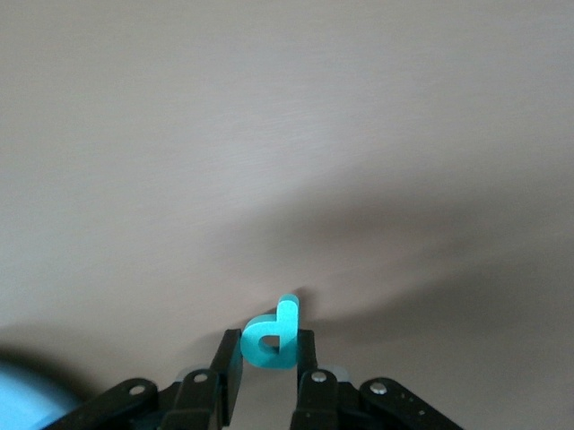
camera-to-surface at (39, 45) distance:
175 mm
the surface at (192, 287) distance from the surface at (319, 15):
144 mm
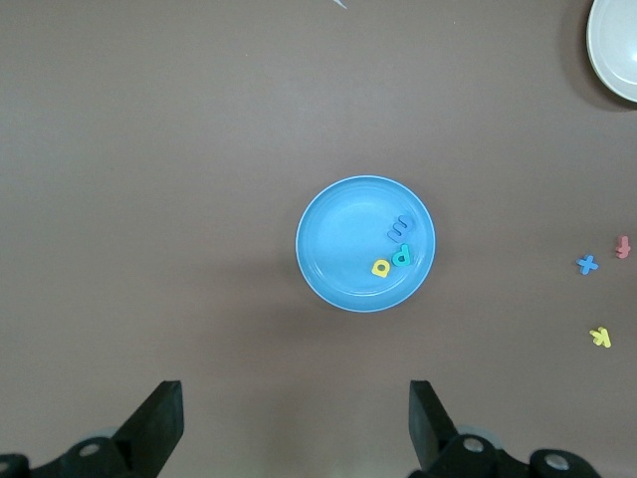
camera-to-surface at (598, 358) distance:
600 mm
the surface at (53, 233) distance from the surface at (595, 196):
800 mm
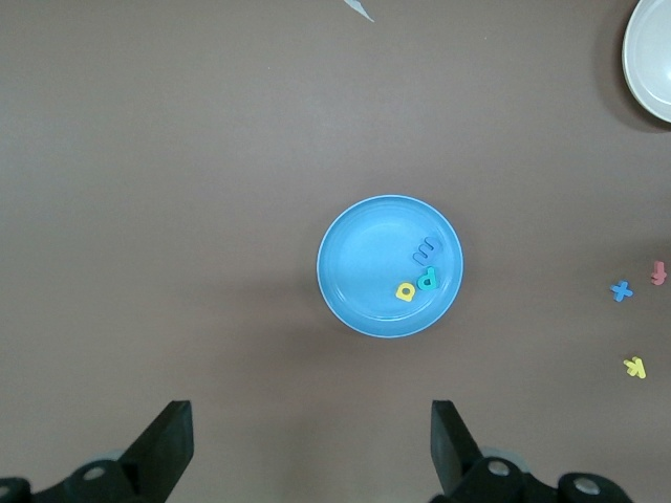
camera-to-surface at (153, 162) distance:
550 mm
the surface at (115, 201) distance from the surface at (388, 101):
397 mm
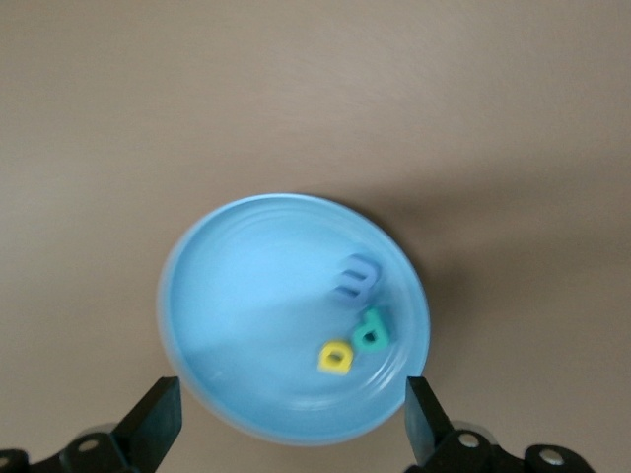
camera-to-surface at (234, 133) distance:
271 mm
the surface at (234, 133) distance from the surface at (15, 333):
290 mm
